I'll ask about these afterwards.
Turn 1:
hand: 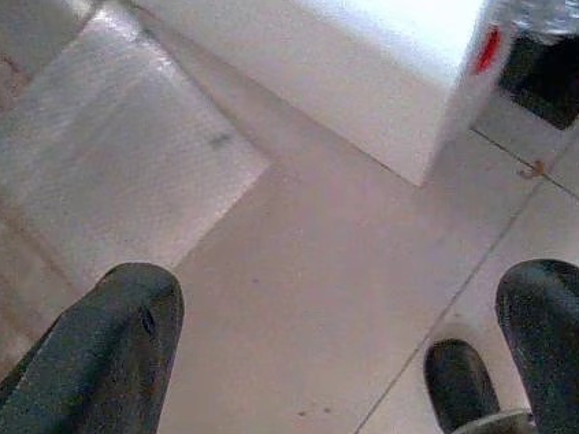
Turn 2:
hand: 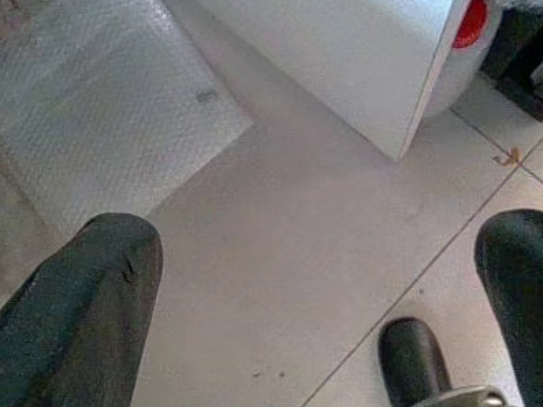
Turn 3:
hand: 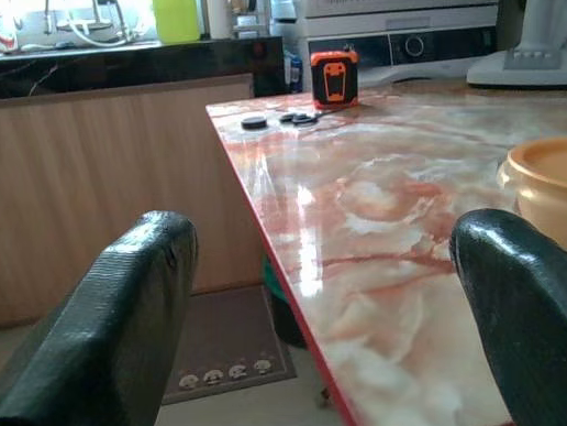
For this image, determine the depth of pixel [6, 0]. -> It's 1429 mm away.
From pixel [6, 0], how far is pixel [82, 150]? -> Somewhere around 657 mm.
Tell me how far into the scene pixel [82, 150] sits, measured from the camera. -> 1194 mm from the camera.
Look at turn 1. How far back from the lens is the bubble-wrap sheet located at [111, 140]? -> I'd estimate 722 mm.
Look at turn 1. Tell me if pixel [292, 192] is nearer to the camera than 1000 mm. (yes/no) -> yes
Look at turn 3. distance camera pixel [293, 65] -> Approximately 1161 mm.
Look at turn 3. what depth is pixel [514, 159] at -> I'd say 301 mm.
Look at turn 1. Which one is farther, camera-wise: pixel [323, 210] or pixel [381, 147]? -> I think pixel [323, 210].
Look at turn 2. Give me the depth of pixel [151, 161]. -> 700 mm from the camera.
